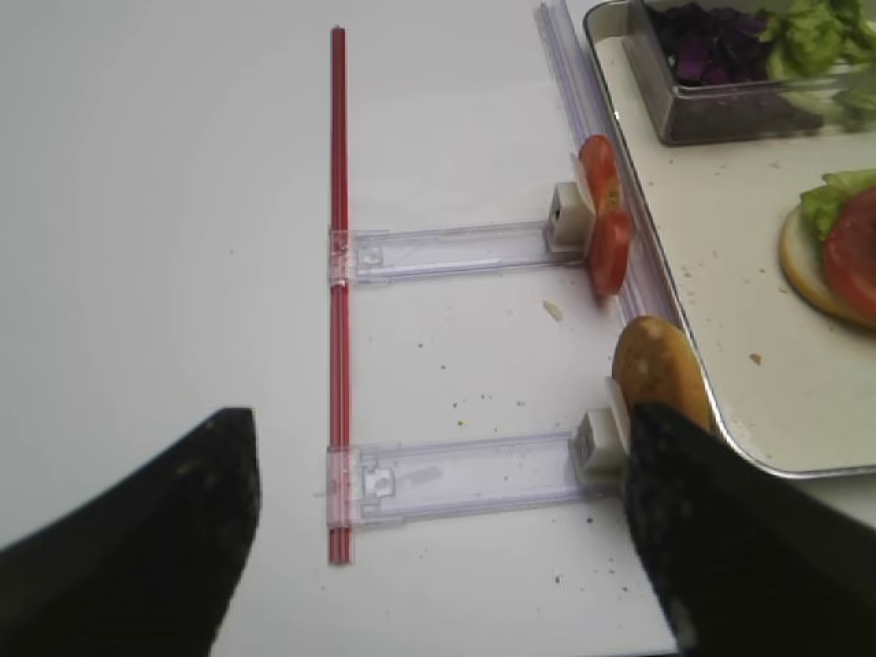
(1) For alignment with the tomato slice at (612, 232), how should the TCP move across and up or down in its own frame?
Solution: Shift 9.1 centimeters to the right and 2.5 centimeters down.
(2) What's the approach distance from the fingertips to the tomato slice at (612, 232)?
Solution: Around 23.2 centimeters to go.
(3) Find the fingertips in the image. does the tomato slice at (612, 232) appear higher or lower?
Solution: The tomato slice at (612, 232) is higher in the image.
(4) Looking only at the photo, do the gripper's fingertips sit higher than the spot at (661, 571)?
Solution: Yes.
